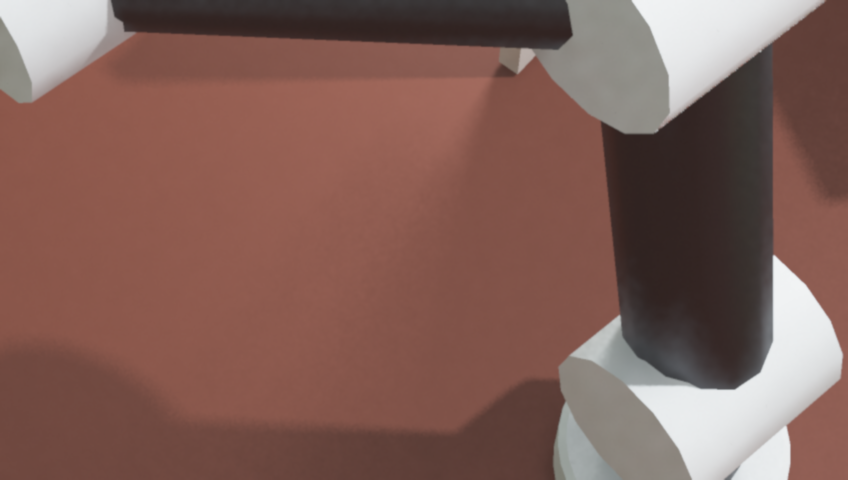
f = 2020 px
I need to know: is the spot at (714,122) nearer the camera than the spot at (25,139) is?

Yes

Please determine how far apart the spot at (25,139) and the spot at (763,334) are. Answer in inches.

18.2 inches

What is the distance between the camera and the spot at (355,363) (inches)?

43.0 inches

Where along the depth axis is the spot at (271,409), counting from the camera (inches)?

42.4 inches

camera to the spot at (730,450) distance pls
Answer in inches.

36.4 inches

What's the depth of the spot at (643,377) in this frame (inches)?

35.9 inches

